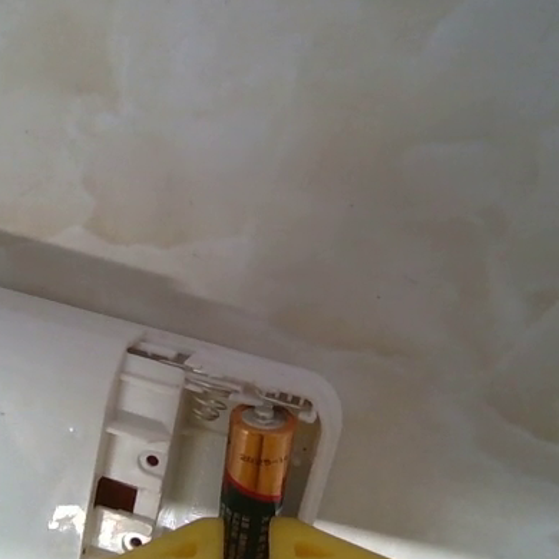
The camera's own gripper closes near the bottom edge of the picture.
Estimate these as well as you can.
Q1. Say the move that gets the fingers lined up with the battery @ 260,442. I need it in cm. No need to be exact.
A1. Correction is 0 cm right and 2 cm up.

